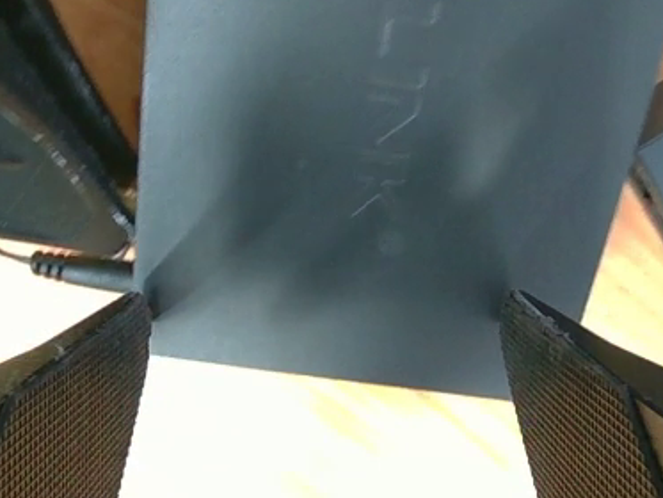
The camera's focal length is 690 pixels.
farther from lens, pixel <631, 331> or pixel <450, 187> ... pixel <631, 331>
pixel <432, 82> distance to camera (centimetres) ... 13.1
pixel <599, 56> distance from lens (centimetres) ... 12.9
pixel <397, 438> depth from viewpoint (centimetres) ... 19.8
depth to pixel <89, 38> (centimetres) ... 15.3
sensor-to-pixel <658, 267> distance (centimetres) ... 17.5
